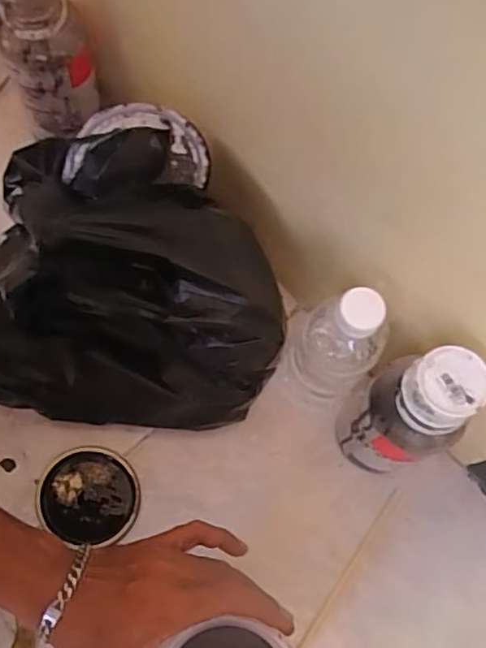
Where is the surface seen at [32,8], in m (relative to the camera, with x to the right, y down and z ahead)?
(-0.163, -0.240, 0.502)

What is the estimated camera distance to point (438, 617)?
1.653 feet

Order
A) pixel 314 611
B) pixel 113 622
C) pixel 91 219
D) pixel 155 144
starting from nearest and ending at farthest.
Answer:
pixel 113 622, pixel 91 219, pixel 155 144, pixel 314 611

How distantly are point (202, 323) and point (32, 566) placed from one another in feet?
0.625

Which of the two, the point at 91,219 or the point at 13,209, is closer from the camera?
the point at 91,219

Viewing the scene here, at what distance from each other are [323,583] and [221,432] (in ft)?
0.521

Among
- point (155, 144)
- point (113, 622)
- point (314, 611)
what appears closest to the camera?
point (113, 622)

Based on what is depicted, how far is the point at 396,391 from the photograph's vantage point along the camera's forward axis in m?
0.434

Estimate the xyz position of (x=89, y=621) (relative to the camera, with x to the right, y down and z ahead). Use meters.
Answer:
(-0.094, 0.182, 0.350)

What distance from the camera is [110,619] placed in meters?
0.347

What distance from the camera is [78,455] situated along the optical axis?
1.715 ft

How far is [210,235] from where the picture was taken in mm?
428

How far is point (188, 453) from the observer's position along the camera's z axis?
537mm

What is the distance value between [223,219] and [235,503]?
0.797 ft

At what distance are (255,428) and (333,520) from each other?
10.6 centimetres

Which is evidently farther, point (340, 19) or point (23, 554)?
point (340, 19)

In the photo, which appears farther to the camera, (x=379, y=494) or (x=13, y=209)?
(x=379, y=494)

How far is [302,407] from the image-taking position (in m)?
0.557

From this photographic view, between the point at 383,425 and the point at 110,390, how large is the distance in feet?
0.717

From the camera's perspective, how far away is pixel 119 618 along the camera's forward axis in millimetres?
347

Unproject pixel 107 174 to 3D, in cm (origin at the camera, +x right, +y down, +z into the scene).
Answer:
(-9.9, -10.6, 45.8)

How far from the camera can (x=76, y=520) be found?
1.687 feet

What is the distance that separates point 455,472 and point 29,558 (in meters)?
0.377
